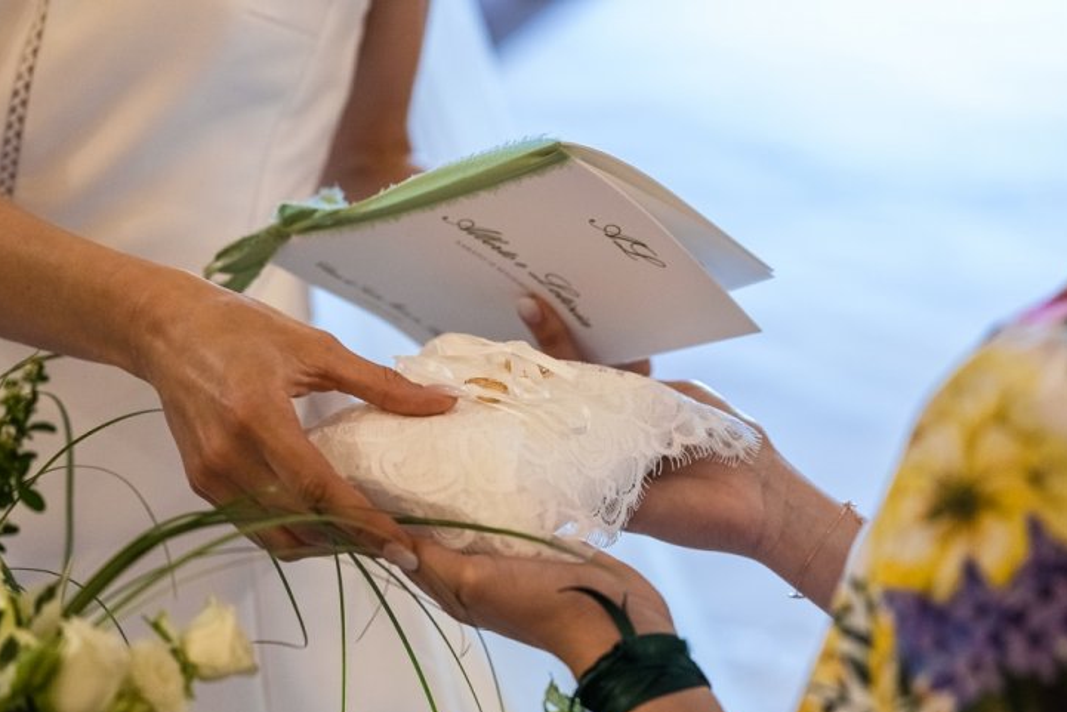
By my estimate, the open wedding booklet is 972 mm from the camera.
Subtracting the depth of pixel (1026,438) from that of the thin gold bracelet at (822,545) gives 301 mm.
Measured in 3D, the distance from the thin gold bracelet at (822,545) to the open wedding booklet at (518,250) is 186 mm.
